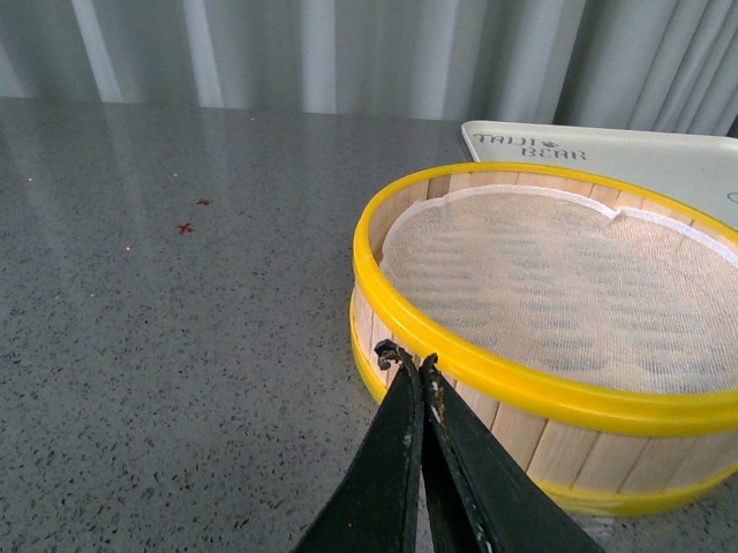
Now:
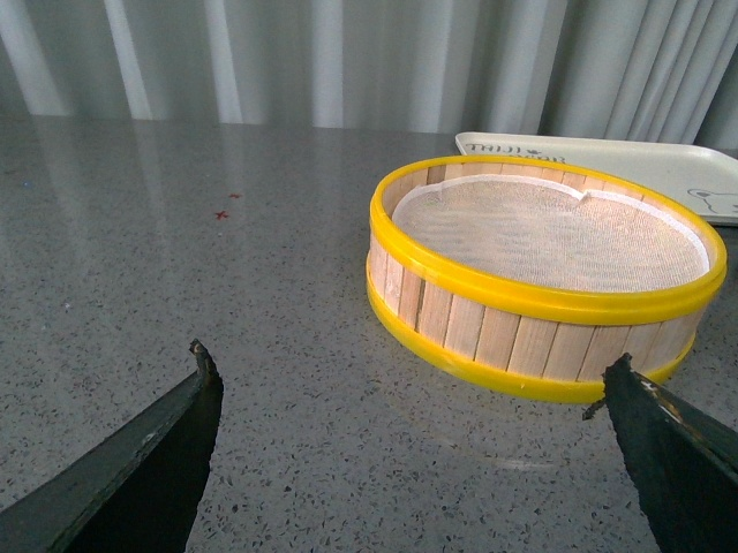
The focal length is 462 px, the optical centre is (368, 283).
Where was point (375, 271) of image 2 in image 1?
[359, 322]
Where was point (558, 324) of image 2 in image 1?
[599, 433]
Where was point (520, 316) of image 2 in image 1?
[547, 419]
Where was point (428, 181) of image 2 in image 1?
[428, 195]
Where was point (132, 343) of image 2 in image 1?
[47, 421]
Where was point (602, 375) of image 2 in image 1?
[653, 488]
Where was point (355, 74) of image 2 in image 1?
[349, 54]
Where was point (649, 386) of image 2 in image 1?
on the gripper
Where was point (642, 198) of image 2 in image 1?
[692, 223]
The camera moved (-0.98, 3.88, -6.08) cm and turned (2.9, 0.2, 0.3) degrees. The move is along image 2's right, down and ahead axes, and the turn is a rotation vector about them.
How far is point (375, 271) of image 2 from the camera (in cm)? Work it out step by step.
Same point in image 1: (359, 322)
Lens distortion: small
With the camera's turn undone = (359, 322) rotated by (-2.9, -0.2, -0.3) degrees = (358, 346)
Disparity in y = 346 − 271 = 75 px
Pixels from centre = 346 − 283 = 63 px
Depth = (focal length × move down − pixels from centre × move ahead) ÷ disparity = (462 × 3.88 − 63 × (-6.08)) ÷ 75 = (1792.56 − (-383.04)) ÷ 75 = 2175.6 ÷ 75 = 29.0 cm
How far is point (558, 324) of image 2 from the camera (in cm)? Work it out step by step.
Same point in image 1: (599, 433)
Lens distortion: small
With the camera's turn undone = (599, 433) rotated by (-2.9, -0.2, -0.3) degrees = (602, 458)
Disparity in y = 458 − 324 = 134 px
Pixels from centre = 458 − 283 = 175 px
Depth = (focal length × move down − pixels from centre × move ahead) ÷ disparity = (462 × 3.88 − 175 × (-6.08)) ÷ 134 = (1792.56 − (-1064)) ÷ 134 = 2856.56 ÷ 134 = 21.3 cm
